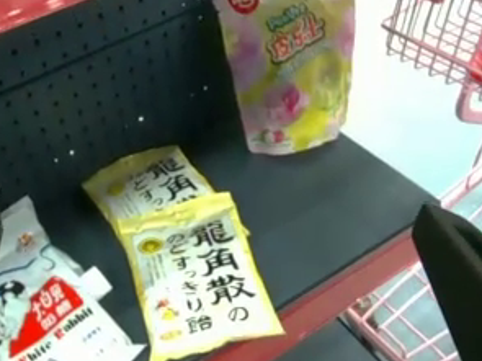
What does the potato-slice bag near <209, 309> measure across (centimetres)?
12.4cm
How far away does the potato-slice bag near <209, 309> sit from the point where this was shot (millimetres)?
529mm
